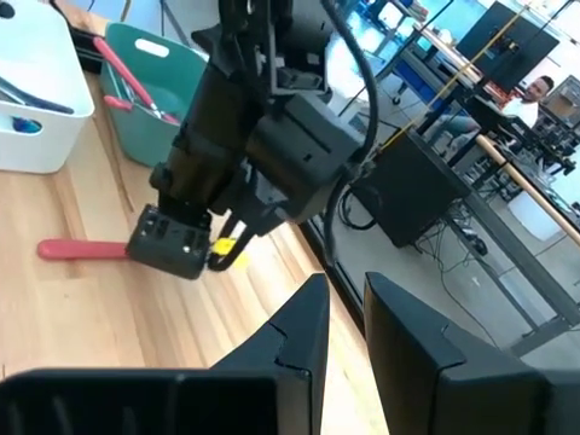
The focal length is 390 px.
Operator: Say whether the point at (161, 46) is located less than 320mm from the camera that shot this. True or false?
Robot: False
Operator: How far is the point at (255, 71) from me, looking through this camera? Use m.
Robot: 0.245m
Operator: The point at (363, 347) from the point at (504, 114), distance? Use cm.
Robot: 280.3cm
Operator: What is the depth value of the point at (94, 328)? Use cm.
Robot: 32.5cm
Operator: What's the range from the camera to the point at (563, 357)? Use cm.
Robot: 294.4cm
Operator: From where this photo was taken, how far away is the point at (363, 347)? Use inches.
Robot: 19.2in
